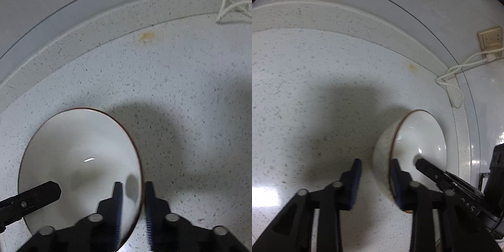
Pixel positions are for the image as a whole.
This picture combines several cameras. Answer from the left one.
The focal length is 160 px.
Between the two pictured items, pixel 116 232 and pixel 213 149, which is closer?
pixel 116 232

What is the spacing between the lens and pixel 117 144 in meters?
0.13

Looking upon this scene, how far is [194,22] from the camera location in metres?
0.20

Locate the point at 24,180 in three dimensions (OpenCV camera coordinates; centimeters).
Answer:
(-10.3, 5.2, 13.3)

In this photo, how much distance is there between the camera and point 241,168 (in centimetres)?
11.6

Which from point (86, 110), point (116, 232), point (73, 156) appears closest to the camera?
point (116, 232)

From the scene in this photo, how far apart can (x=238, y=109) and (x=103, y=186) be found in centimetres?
15.8

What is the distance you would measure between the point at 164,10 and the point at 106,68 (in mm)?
134

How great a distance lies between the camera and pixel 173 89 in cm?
16.8

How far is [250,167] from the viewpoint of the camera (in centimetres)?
11.3

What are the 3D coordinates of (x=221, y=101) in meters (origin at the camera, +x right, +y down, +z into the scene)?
(0.099, -0.028, 0.146)

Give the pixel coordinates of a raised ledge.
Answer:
(66,45)

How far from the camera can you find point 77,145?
0.497 ft

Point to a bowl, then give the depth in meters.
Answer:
[77, 147], 0.153 meters

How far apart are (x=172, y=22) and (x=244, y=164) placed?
22.9cm

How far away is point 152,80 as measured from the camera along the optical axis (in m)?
0.18

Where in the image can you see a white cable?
(247, 8)

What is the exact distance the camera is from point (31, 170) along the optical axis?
139mm

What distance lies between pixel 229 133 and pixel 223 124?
0.01m

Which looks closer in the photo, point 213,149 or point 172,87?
point 213,149
